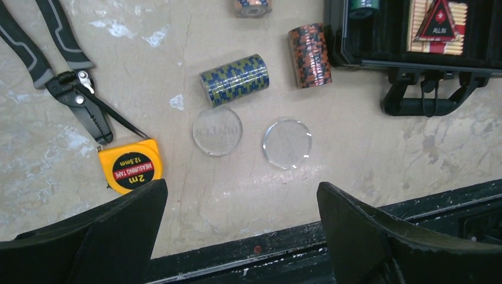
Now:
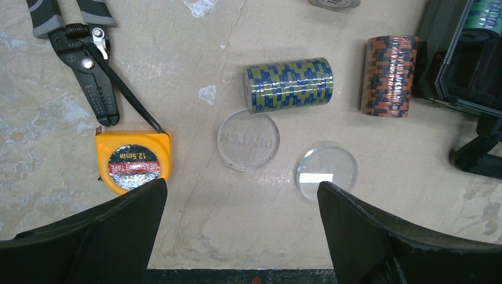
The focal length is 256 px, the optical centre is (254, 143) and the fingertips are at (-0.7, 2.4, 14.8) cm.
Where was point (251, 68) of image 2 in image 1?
[203, 73]
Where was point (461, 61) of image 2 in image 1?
[361, 32]
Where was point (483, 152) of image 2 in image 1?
[401, 97]
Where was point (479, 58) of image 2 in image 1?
[373, 28]
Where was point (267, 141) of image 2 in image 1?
[233, 128]
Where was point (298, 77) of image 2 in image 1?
[240, 72]
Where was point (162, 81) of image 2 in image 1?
[140, 100]
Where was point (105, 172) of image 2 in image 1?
[111, 180]
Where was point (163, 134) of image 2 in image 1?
[149, 140]
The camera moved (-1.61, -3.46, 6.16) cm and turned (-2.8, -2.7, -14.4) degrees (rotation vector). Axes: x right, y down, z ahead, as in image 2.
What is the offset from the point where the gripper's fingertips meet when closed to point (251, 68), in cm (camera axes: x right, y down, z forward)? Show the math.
In image 1: (203, 73)
Lens distortion: small
With the camera's turn undone = (203, 73) rotated by (2.8, 2.7, 14.4) degrees = (235, 51)
Shift in y = 51 - 68 = -17 px
Pixels from centre = 51 - 143 = -92 px
Depth = (focal length * move down - pixels from centre * move ahead) / shift = (256 * (-3.46) - (-92) * 6.16) / (-17) = (-885.76 - (-566.72)) / (-17) = -319.04 / (-17) = 18.8 cm
Right of the camera = (x - centre x) * depth / focal length = (251 - 254) * 18.8 / 256 = -0.2 cm
Down from the camera = (y - centre y) * depth / focal length = (68 - 143) * 18.8 / 256 = -5.5 cm
From the fingertips = (right, down, depth) - fingertips = (-0.2, -5.5, 18.8) - (-0.7, 2.4, 14.8) = (0.5, -7.9, 4.0) cm
If I closed now, would that point be between the fingertips? no
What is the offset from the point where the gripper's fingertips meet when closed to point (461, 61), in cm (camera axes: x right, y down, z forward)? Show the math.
In image 1: (361, 32)
Lens distortion: small
With the camera's turn undone = (361, 32) rotated by (2.8, 2.7, 14.4) degrees = (405, 47)
Shift in x = 405 - 461 = -56 px
Pixels from centre = 405 - 254 = 151 px
Depth = (focal length * move right - pixels from centre * move ahead) / shift = (256 * (-1.61) - 151 * 6.16) / (-56) = (-412.16 - 930.16) / (-56) = -1342.32 / (-56) = 24.0 cm
Right of the camera: about 19.7 cm
Down from the camera: about -7.8 cm
From the fingertips = (right, down, depth) - fingertips = (19.7, -7.8, 24.0) - (-0.7, 2.4, 14.8) = (20.4, -10.2, 9.2) cm
If I closed now, would that point be between the fingertips? no
